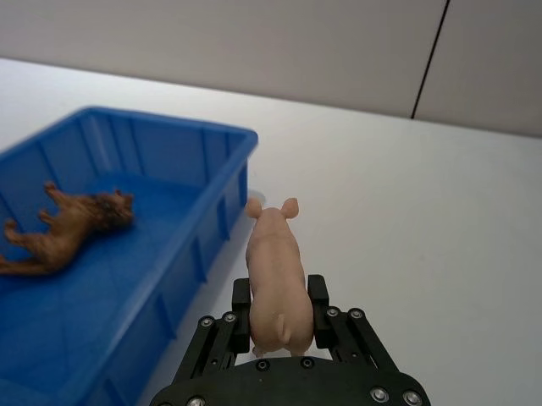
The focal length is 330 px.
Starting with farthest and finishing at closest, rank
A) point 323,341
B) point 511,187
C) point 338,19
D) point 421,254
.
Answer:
1. point 338,19
2. point 511,187
3. point 421,254
4. point 323,341

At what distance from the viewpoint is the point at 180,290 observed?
210mm

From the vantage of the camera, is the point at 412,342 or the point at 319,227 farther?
the point at 319,227

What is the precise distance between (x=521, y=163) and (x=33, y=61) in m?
0.821

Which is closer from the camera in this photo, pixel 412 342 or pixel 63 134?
pixel 412 342

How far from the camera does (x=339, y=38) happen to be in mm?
459

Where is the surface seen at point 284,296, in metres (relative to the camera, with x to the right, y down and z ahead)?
(0.007, 0.043, 0.152)

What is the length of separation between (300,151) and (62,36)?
500mm

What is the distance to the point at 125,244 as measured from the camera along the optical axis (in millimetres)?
276

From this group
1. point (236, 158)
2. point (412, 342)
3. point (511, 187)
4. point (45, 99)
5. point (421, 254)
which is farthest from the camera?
point (45, 99)

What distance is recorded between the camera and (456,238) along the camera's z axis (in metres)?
0.296

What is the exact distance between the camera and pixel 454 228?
306mm

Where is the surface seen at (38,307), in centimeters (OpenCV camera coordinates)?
(-15.9, 7.2, 22.7)

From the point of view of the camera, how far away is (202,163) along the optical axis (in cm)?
31.6

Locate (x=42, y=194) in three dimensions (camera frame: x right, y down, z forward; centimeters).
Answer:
(-19.1, -0.7, 27.9)

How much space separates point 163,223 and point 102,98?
32.6 cm

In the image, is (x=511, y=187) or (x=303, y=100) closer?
(x=511, y=187)

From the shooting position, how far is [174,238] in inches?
7.41

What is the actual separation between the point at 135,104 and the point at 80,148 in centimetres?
21.2

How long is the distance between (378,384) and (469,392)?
0.454 feet

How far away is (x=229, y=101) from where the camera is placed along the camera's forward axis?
51.8cm

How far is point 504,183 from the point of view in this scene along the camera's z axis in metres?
0.365

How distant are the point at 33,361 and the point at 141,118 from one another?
0.205m
